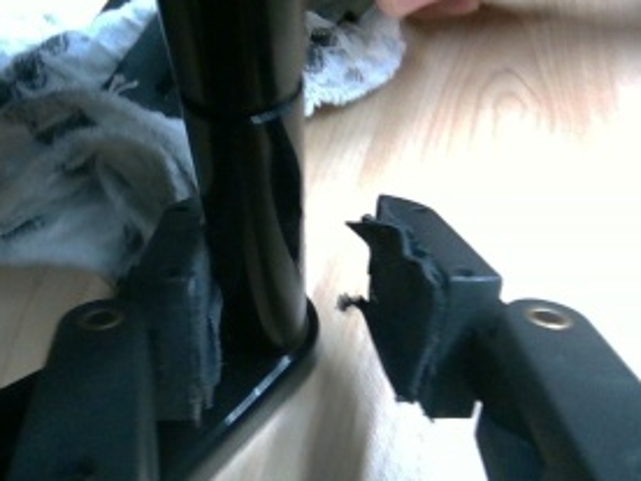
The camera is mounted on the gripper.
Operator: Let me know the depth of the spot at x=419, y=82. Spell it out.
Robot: One hundred ninety millimetres.
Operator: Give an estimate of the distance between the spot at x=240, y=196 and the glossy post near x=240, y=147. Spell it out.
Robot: Nine millimetres.
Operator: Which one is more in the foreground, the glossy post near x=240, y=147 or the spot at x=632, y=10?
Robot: The glossy post near x=240, y=147.
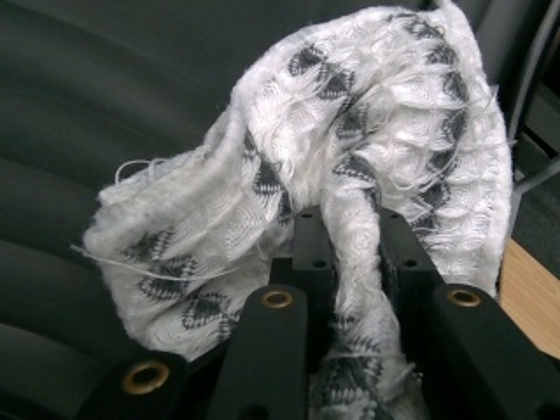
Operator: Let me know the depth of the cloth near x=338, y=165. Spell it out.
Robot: One hundred eight millimetres.
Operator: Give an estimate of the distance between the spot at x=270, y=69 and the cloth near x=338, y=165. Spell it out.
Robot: Forty-two millimetres.
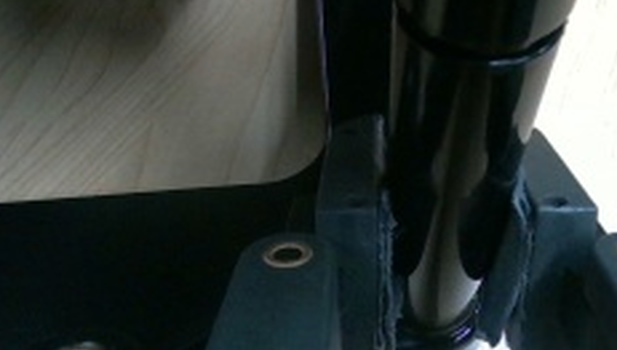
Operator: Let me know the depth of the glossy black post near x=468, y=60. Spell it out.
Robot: Sixty millimetres.
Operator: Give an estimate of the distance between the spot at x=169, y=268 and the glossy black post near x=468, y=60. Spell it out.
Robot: Sixty-seven millimetres.
